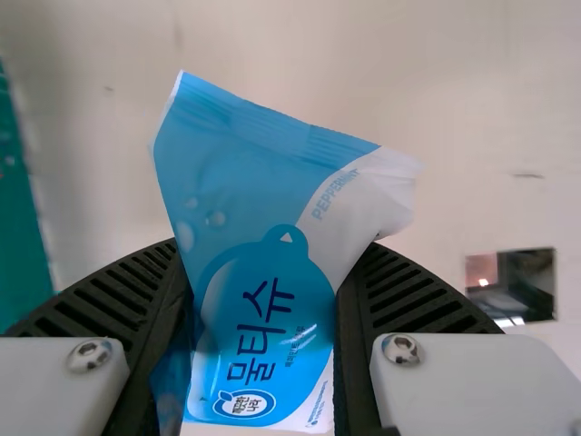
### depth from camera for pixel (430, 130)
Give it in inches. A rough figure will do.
10

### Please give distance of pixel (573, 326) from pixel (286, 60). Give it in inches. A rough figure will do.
12

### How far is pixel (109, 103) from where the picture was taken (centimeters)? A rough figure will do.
26

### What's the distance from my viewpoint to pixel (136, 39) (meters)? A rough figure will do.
0.25

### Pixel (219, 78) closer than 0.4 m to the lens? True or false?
true

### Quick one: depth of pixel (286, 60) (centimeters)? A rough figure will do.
25

